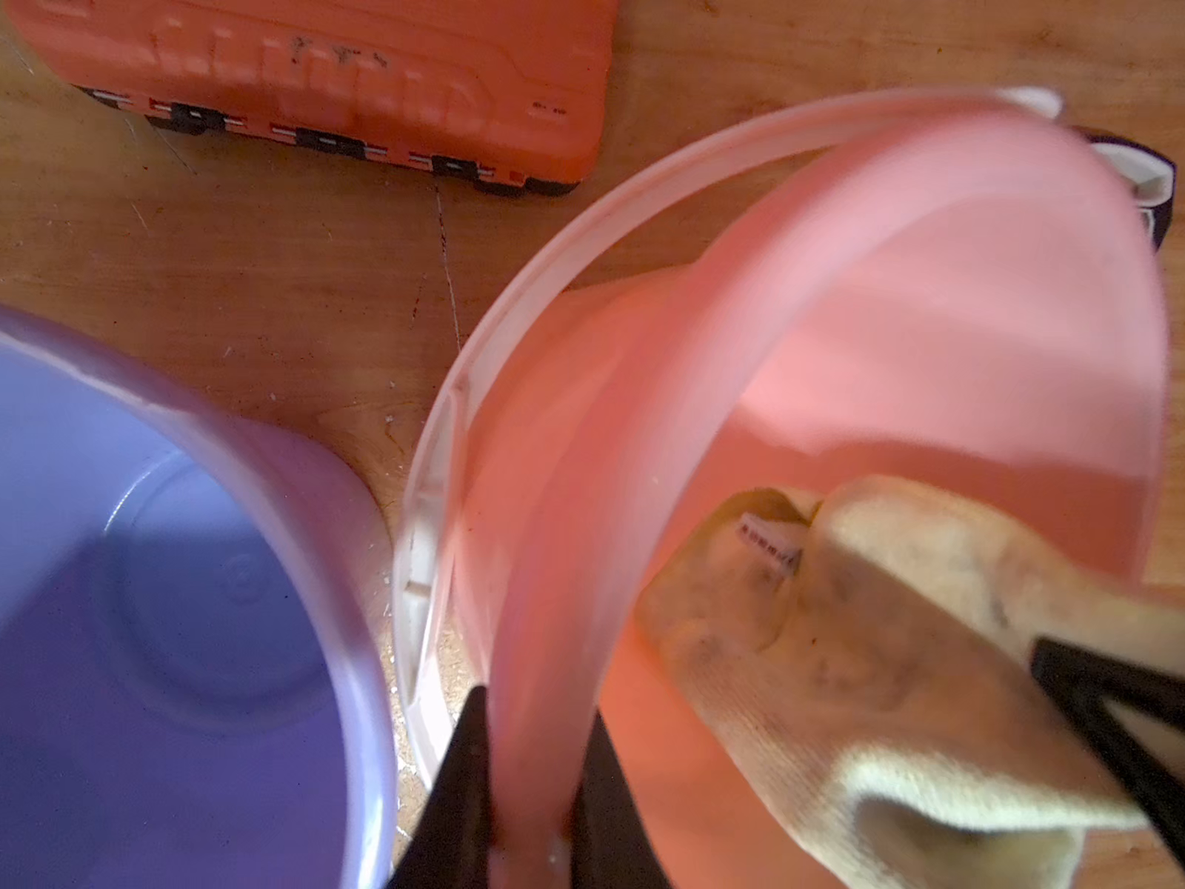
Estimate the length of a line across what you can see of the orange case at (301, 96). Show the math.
Actual size ≈ 23.5 cm
Edges: (93, 96), (603, 96)
Size in the image = 603 − 93 = 510 px
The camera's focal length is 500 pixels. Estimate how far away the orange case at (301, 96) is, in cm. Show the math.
Distance = focal length × actual size ÷ size in the image = 500 × 23.5 ÷ 510 = 23.0 cm
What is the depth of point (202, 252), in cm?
27.0
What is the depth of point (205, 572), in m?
0.270
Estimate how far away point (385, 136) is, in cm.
24.2
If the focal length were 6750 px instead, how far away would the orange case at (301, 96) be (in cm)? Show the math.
Distance = focal length × actual size ÷ size in the image = 6750 × 23.5 ÷ 510 = 311.0 cm
